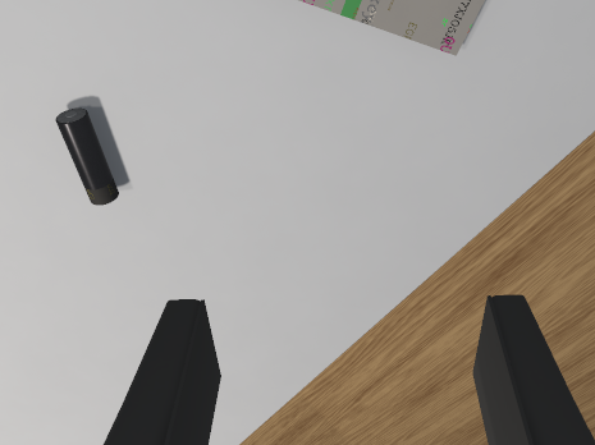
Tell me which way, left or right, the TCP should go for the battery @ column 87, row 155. left
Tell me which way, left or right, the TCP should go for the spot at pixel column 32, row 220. left
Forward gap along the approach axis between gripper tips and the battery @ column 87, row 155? 10.8 in
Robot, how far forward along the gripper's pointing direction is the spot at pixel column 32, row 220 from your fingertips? 11.5 in
